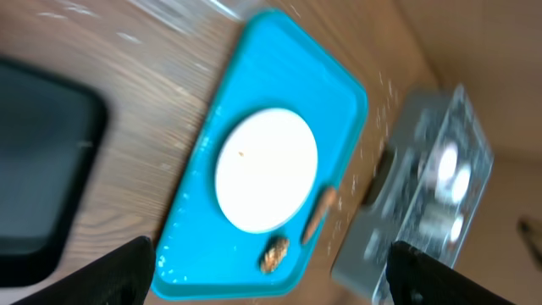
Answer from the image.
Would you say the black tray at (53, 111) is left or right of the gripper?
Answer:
left
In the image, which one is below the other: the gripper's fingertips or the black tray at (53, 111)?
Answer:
the gripper's fingertips
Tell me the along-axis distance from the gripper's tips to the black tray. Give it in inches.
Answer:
approx. 6.9 inches
